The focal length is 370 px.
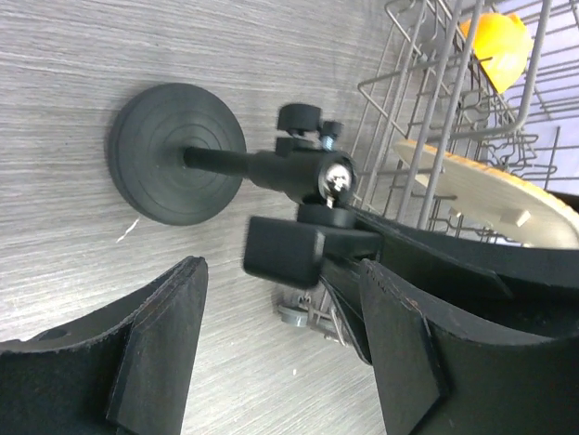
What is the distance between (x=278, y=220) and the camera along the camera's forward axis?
5.58 inches

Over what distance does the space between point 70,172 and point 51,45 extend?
0.277 feet

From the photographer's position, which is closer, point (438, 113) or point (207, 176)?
point (207, 176)

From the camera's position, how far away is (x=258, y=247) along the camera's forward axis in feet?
0.471

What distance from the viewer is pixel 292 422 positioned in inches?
15.87

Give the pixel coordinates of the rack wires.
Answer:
(429, 107)

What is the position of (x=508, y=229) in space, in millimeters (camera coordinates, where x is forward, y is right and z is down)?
(367, 222, 12)

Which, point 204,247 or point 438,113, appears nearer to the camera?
point 204,247

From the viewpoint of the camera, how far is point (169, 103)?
0.278m

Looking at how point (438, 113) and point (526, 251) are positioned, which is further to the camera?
point (438, 113)

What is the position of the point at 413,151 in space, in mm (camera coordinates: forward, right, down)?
(360, 122, -66)

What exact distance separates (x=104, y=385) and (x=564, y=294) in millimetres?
176

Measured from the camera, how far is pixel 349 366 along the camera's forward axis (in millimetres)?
462

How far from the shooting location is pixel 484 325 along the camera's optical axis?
0.079m

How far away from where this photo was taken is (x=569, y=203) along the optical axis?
1.351ft

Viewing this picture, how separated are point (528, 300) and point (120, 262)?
0.867ft

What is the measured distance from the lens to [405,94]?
48.8cm

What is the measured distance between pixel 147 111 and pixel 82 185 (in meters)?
0.071
